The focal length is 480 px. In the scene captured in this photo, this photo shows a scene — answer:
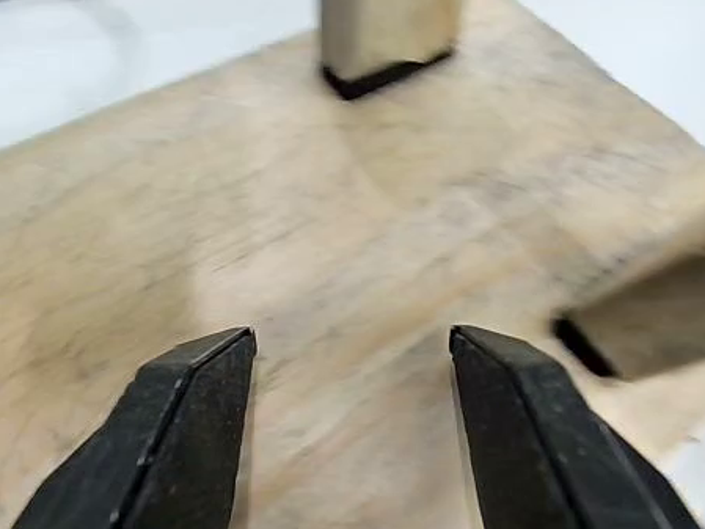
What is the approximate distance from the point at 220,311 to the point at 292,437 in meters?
0.036

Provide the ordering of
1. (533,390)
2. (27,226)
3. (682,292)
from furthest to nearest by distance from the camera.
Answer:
(27,226)
(682,292)
(533,390)

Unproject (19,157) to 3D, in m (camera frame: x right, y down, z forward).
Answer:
(-0.096, -0.030, 0.142)

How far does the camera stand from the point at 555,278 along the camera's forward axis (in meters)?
0.122

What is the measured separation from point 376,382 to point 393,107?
3.43 inches

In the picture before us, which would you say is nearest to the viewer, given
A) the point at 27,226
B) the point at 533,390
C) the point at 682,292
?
the point at 533,390

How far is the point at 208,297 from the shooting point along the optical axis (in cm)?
11.8

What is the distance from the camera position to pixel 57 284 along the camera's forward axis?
119 mm

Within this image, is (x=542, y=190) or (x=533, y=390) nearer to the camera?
(x=533, y=390)

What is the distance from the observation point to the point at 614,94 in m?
0.158

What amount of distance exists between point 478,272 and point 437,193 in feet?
0.086

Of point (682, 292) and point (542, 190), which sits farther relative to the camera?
point (542, 190)

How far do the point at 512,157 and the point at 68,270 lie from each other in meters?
0.124

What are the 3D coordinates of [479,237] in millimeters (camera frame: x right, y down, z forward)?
(34, -7, 128)

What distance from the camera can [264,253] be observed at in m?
0.125

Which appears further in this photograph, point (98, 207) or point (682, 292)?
point (98, 207)

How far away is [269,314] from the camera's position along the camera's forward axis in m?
0.116

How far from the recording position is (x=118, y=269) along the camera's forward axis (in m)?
0.121

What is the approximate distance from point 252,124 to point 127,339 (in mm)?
73

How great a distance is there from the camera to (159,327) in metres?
0.114

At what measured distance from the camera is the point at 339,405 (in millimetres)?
105

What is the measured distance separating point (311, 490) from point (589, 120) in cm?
13.4

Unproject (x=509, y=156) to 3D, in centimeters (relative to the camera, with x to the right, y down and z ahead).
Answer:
(4.6, -3.1, 14.3)
